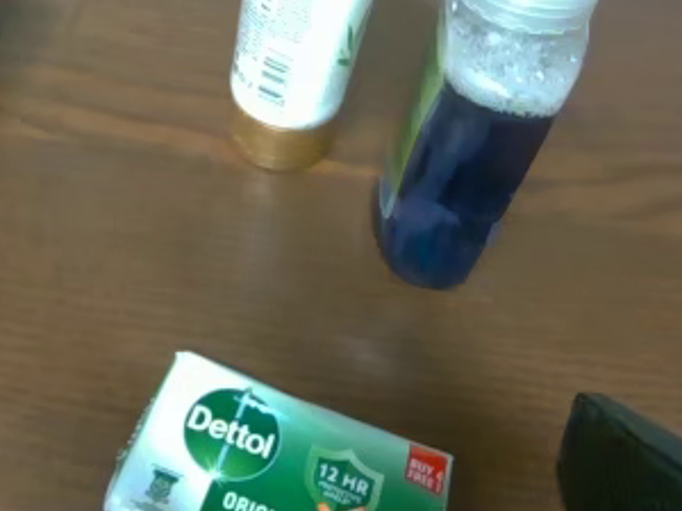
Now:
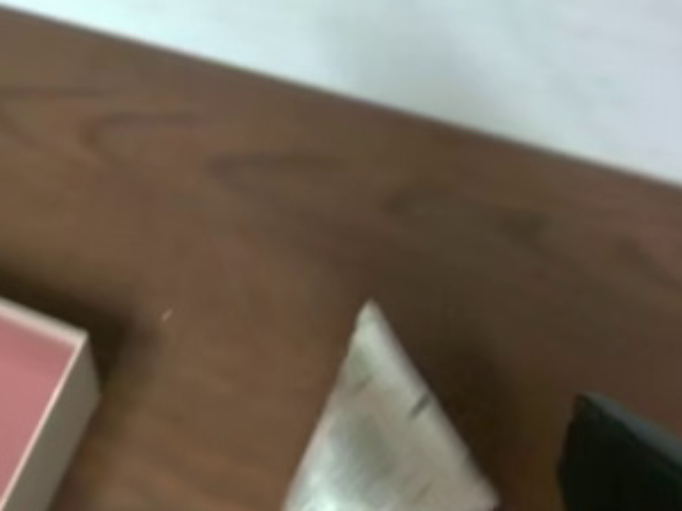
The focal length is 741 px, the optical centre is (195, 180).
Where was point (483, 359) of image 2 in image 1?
[421, 7]
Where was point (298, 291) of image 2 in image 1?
out of view
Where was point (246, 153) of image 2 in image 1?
out of view
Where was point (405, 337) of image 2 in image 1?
out of view
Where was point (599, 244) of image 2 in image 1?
out of view
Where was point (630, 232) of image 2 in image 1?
out of view
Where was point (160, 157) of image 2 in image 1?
out of view
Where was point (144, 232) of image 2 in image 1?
out of view
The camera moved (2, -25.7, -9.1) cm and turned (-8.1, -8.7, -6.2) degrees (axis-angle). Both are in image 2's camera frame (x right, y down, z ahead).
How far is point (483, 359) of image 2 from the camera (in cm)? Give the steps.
Match in image 1: (421, 7)
Lens distortion: small
With the camera's turn undone = (421, 7) rotated by (8.1, 8.7, 6.2) degrees = (590, -88)
Parallax in y = -88 - 359 = -447 px
Pixels from centre = -88 - 180 = -268 px
Depth = (focal length · move down - pixels from centre · move ahead) / parallax = (741 · (-25.7) - (-268) · (-9.1)) / (-447) = (-19043.7 - 2438.8) / (-447) = -21482.5 / (-447) = 48.1 cm
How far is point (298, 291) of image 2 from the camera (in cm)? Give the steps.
Match in image 1: out of view, so can't triangulate
Depth ≈ 50.1 cm
